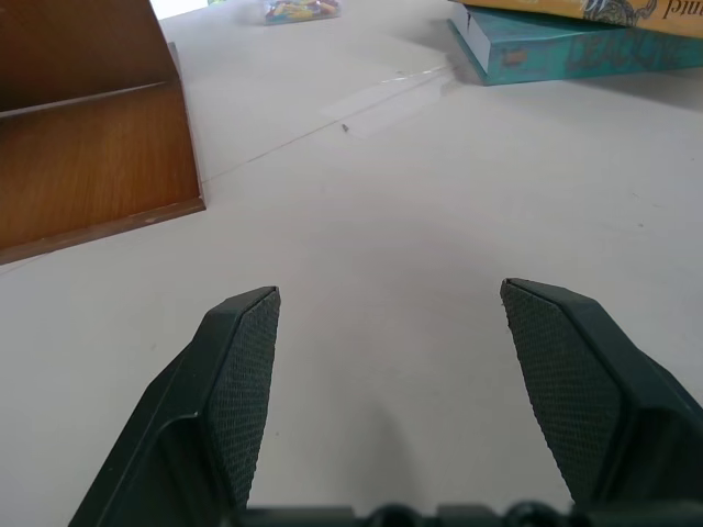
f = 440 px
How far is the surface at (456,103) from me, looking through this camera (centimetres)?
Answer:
I'd say 29.8 cm.
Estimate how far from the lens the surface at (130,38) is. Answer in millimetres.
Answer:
The surface at (130,38) sits about 307 mm away.
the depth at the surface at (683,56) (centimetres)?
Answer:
It's roughly 31.0 cm from the lens.
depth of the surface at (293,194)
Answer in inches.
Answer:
Close to 9.3 in.
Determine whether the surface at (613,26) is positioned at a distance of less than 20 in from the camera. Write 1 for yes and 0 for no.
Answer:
1
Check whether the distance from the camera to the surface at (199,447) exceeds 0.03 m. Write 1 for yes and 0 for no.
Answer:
1
